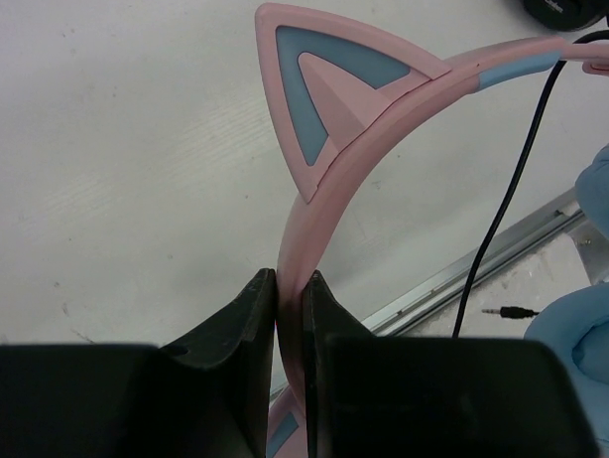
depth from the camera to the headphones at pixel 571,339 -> ~17.3 centimeters
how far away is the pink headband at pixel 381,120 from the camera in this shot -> ~10.7 centimeters
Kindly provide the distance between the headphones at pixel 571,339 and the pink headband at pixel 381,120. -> ~14.4 centimeters
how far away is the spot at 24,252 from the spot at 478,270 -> ~43.3 centimeters
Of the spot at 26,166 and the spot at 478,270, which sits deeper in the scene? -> the spot at 478,270
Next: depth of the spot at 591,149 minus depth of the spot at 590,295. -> ~27.9 centimeters
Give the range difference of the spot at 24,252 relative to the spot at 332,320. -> ~21.9 centimeters
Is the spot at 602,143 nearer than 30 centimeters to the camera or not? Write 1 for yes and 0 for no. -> 0
